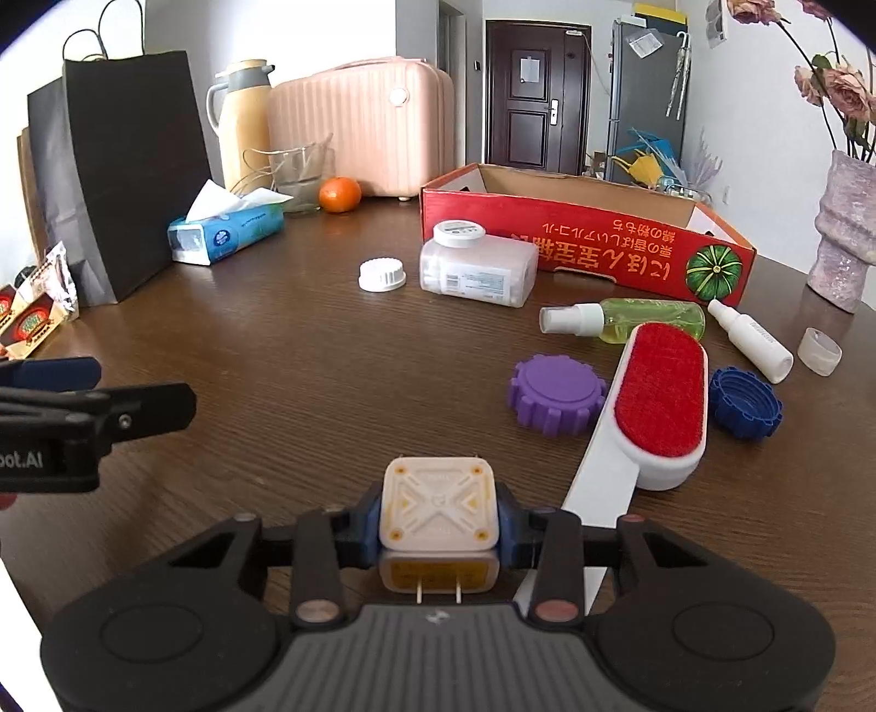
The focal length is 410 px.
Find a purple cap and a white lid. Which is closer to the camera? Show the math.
Purple cap: at (554, 394), depth ≈ 20.2 cm
White lid: at (384, 273), depth ≈ 32.8 cm
Depths: 20.2 < 32.8
Answer: purple cap
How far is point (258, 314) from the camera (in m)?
0.31
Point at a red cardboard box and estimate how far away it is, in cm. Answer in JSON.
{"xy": [649, 241], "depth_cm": 31.1}
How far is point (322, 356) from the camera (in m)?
0.26
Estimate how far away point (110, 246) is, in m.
0.33
